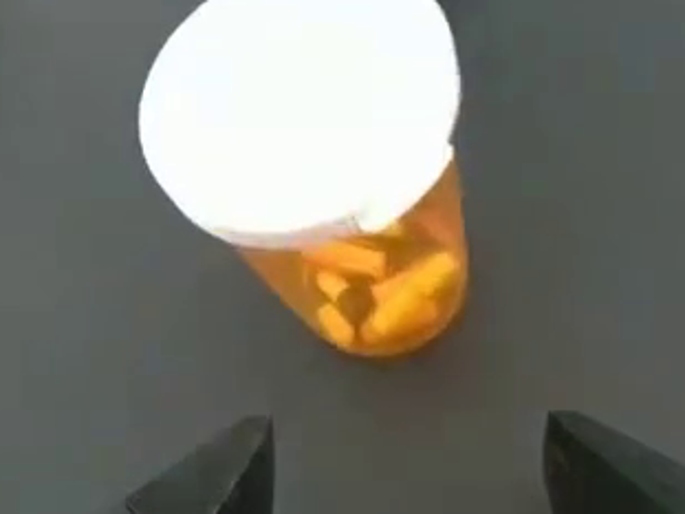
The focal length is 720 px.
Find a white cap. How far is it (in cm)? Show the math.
Pixel: (300, 95)
Edge pixels: (139, 132), (457, 70)
Size in the image = sqrt((457 - 139)^2 + (132 - 70)^2) = 324 px
Real size ≈ 4.6 cm
Distance = focal length * real size / size in the image = 720 * 4.6 / 324 = 10.2 cm
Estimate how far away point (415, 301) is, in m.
0.129
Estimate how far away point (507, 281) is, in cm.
15.2
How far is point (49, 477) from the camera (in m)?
0.163
